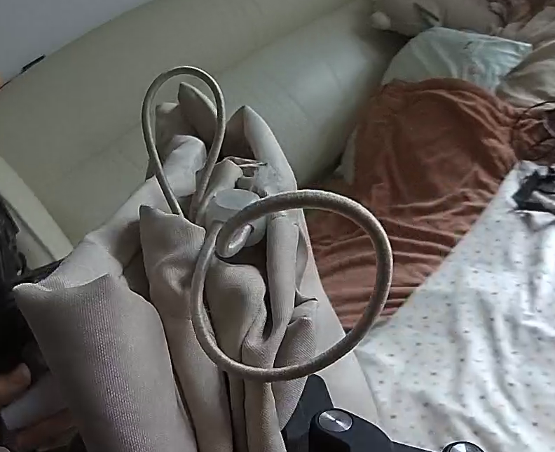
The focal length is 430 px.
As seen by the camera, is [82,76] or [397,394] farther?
[82,76]

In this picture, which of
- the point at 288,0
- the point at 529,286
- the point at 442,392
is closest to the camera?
the point at 442,392

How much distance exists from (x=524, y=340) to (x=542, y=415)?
0.131 meters

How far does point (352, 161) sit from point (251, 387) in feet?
3.693

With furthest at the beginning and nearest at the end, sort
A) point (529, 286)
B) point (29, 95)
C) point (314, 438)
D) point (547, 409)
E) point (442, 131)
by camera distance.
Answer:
1. point (442, 131)
2. point (29, 95)
3. point (529, 286)
4. point (547, 409)
5. point (314, 438)

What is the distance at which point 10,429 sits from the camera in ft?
0.685

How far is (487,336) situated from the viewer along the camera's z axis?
1.809ft

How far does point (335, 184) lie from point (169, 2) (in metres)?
0.661

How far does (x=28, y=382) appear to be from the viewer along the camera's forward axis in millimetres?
222

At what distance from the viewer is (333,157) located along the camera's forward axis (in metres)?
1.228

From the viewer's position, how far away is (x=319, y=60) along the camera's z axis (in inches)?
46.84

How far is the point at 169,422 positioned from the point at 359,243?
0.834m

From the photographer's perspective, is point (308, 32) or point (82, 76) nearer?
point (82, 76)

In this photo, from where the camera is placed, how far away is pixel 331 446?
3.03 inches

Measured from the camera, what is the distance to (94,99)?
0.875 metres

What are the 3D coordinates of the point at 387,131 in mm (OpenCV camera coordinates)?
(278, -232, 1038)

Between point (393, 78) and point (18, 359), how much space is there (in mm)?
1182

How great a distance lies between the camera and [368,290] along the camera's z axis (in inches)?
29.73

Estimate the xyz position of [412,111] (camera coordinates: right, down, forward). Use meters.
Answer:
(0.339, -0.279, 1.014)

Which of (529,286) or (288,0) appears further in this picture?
(288,0)

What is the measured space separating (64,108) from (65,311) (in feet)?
3.035

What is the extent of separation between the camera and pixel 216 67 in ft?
3.459

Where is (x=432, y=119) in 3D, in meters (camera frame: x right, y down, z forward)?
(0.376, -0.251, 0.971)
